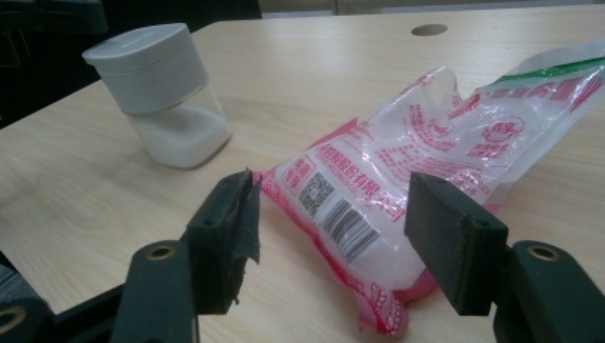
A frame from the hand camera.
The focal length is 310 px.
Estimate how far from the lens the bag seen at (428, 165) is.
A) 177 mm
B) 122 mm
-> A
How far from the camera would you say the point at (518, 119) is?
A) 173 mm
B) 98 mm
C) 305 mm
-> A
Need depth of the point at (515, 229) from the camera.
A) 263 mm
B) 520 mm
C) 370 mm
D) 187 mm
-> D
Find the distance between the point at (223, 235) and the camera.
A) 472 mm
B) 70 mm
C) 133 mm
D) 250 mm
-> B
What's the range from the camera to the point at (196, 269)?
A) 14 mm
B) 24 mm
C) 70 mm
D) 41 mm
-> C
